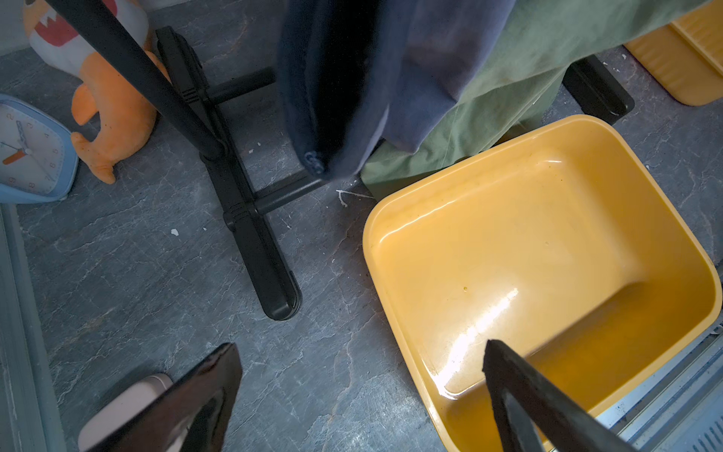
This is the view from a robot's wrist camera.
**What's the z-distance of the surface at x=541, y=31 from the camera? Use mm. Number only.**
135

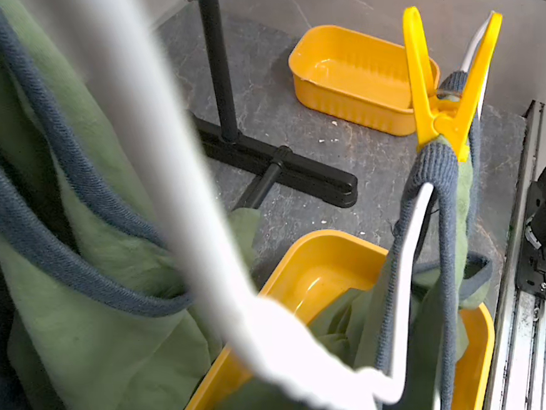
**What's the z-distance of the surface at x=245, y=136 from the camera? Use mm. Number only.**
649

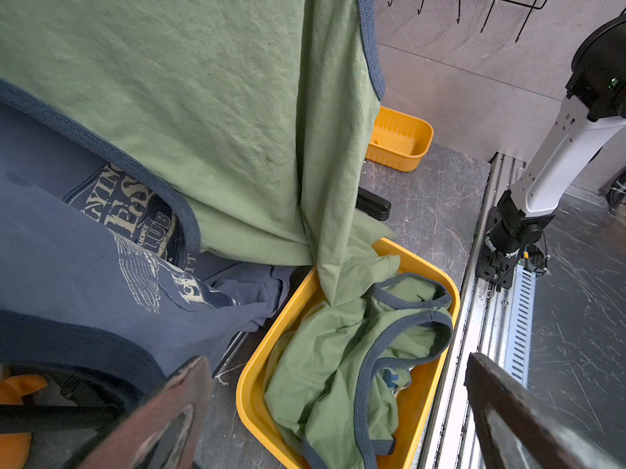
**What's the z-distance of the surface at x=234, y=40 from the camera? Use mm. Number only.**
209

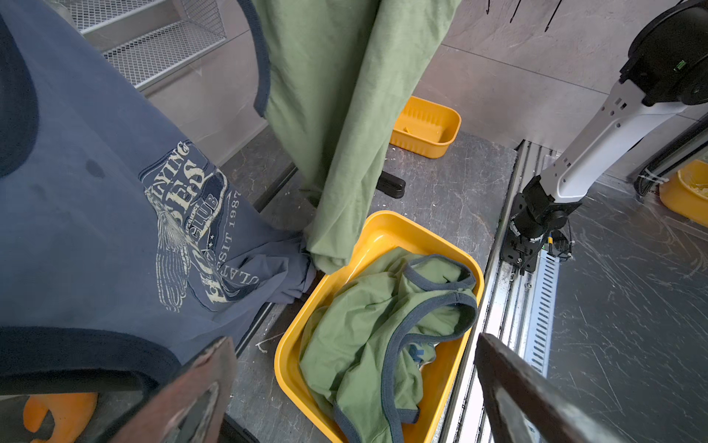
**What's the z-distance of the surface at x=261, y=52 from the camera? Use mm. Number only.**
214

